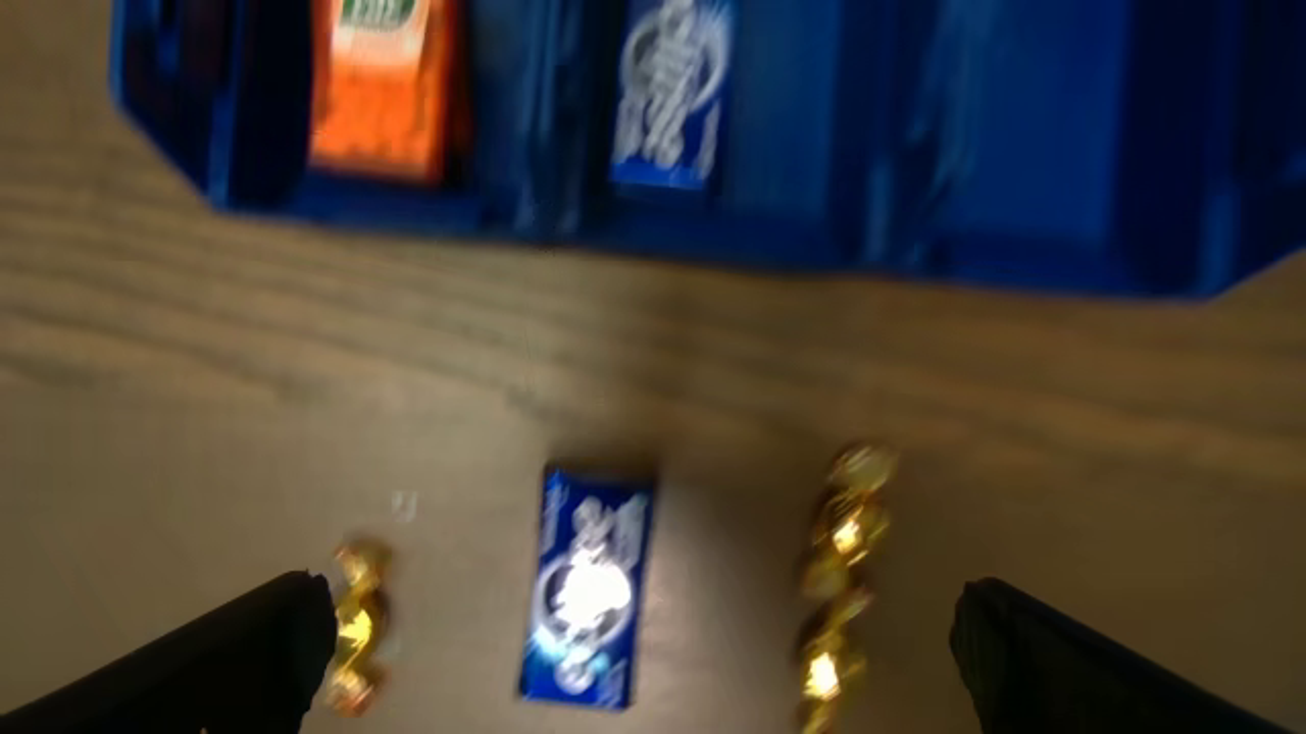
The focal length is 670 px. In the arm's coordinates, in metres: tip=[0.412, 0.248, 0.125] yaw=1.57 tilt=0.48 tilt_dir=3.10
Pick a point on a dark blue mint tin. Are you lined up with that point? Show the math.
Dark blue mint tin: at (596, 508)
Where the gripper would land: (644, 455)
Error right in the image ~ -0.014 m
Error up in the image ~ -0.013 m
Image right, in the arm's axes = (cos(yaw), sin(yaw)) = (cos(1.57), sin(1.57)) = (0.001, 1.000)
Image up, in the arm's axes = (-sin(yaw), cos(yaw)) = (-1.000, 0.001)
Move = error right * image right + error up * image up = -0.014 * (0.001, 1.000) + (-0.013) * (-1.000, 0.001) = (0.013, -0.014) m
Goal = tip + move = (0.412, 0.248) + (0.013, -0.014) = (0.425, 0.234) m
Length of the move = sqrt(0.013**2 + (-0.014)**2) = 0.019 m
Lined up (within 0.02 m)? 0.019 < 0.02, so yes
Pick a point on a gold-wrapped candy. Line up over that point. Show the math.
Gold-wrapped candy: at (356, 675)
Where the gripper would land: (644, 455)
Error right in the image ~ -0.097 m
Error up in the image ~ -0.078 m
Image right, in the arm's axes = (cos(yaw), sin(yaw)) = (cos(1.57), sin(1.57)) = (0.001, 1.000)
Image up, in the arm's axes = (-sin(yaw), cos(yaw)) = (-1.000, 0.001)
Move = error right * image right + error up * image up = -0.097 * (0.001, 1.000) + (-0.078) * (-1.000, 0.001) = (0.078, -0.097) m
Goal = tip + move = (0.412, 0.248) + (0.078, -0.097) = (0.490, 0.151) m
Length of the move = sqrt(0.078**2 + (-0.097)**2) = 0.124 m
Lined up to begin with (within 0.02 m)? 0.124 >= 0.02, so no
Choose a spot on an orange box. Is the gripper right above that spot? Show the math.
Orange box: at (392, 100)
Where the gripper would land: (644, 455)
Error right in the image ~ -0.072 m
Error up in the image ~ 0.103 m
Image right, in the arm's axes = (cos(yaw), sin(yaw)) = (cos(1.57), sin(1.57)) = (0.001, 1.000)
Image up, in the arm's axes = (-sin(yaw), cos(yaw)) = (-1.000, 0.001)
Move = error right * image right + error up * image up = -0.072 * (0.001, 1.000) + 0.103 * (-1.000, 0.001) = (-0.103, -0.072) m
Goal = tip + move = (0.412, 0.248) + (-0.103, -0.072) = (0.309, 0.176) m
Length of the move = sqrt((-0.103)**2 + (-0.072)**2) = 0.126 m
Lined up (within 0.02 m)? 0.126 >= 0.02, so no
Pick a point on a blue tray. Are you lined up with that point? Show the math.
Blue tray: at (1013, 143)
Where the gripper would land: (644, 455)
Error right in the image ~ 0.123 m
Error up in the image ~ 0.111 m
Image right, in the arm's axes = (cos(yaw), sin(yaw)) = (cos(1.57), sin(1.57)) = (0.001, 1.000)
Image up, in the arm's axes = (-sin(yaw), cos(yaw)) = (-1.000, 0.001)
Move = error right * image right + error up * image up = 0.123 * (0.001, 1.000) + 0.111 * (-1.000, 0.001) = (-0.111, 0.123) m
Goal = tip + move = (0.412, 0.248) + (-0.111, 0.123) = (0.301, 0.371) m
Length of the move = sqrt((-0.111)**2 + 0.123**2) = 0.166 m
Lined up (within 0.02 m)? 0.166 >= 0.02, so no
